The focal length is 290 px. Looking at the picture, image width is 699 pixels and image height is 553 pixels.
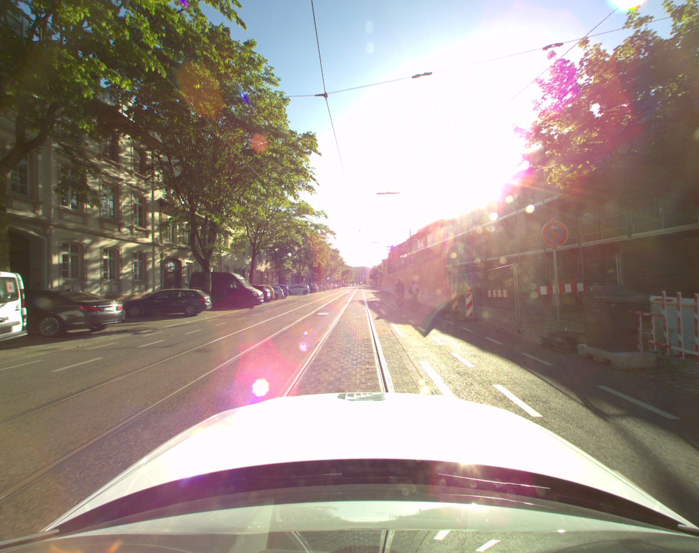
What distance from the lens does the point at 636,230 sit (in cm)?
1281

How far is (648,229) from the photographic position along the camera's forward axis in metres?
12.3

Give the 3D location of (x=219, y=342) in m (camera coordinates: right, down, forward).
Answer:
(-3.45, 1.74, 7.82)

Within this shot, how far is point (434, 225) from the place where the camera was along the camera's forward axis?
124 feet

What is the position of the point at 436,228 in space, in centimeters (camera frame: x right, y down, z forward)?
(1156, -617, 3815)

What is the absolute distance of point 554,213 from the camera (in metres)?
17.7

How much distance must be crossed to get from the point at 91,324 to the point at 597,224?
22065 millimetres

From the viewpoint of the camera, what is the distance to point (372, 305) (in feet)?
65.6

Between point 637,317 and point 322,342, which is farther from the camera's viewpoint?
point 322,342

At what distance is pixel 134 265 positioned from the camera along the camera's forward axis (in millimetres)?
19816

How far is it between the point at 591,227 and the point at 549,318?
7.83m

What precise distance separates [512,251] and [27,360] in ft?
82.5

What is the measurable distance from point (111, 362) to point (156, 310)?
1067cm

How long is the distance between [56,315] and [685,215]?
22.4 metres

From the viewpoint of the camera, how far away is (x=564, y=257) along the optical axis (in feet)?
55.5

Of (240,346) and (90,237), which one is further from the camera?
(90,237)

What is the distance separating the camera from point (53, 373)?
17.7 feet

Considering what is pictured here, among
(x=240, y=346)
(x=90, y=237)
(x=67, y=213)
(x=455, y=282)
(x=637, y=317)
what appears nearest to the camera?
(x=637, y=317)

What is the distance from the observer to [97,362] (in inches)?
241

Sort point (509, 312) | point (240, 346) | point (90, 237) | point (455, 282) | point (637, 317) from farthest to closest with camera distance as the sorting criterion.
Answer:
point (455, 282) > point (90, 237) > point (509, 312) > point (240, 346) > point (637, 317)

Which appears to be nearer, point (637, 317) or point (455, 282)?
point (637, 317)

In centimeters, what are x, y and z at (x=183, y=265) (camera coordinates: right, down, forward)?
(-1362, -87, 2442)

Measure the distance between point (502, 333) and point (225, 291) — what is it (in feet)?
60.5
